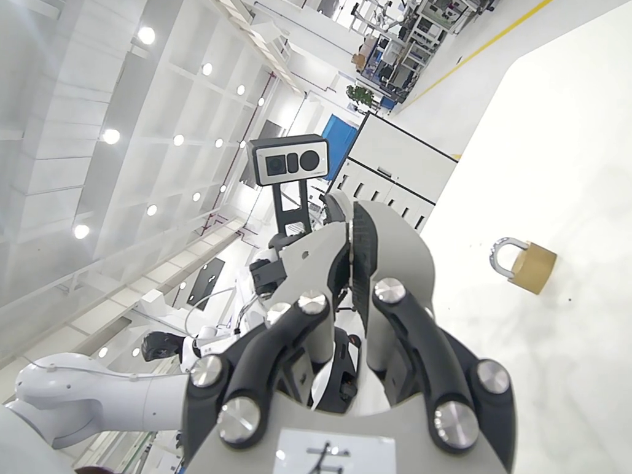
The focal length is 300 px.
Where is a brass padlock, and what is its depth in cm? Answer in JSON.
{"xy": [533, 266], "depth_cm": 27.4}
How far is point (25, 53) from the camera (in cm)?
219.1
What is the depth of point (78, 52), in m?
2.58
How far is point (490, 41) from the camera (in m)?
3.09
